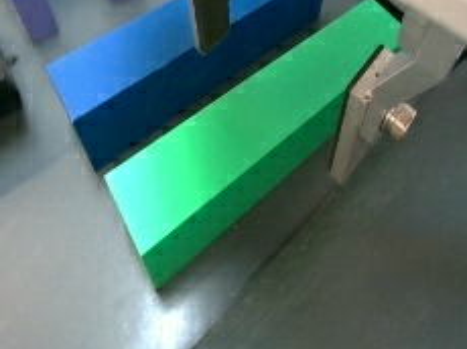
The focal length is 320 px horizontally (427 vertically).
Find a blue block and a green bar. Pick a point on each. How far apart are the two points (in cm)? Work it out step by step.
Blue block: at (118, 88), depth ≈ 17.3 cm
Green bar: at (187, 187), depth ≈ 15.1 cm
Offset in the image plane ≈ 5.8 cm
Depth offset = 17.3 − 15.1 = 2.2 cm
Total distance = √(offset in the image plane² + depth offset²) = √(5.8² + 2.2²) = 6.2 cm
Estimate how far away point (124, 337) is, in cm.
15.5
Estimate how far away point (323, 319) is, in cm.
12.4
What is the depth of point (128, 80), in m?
0.176
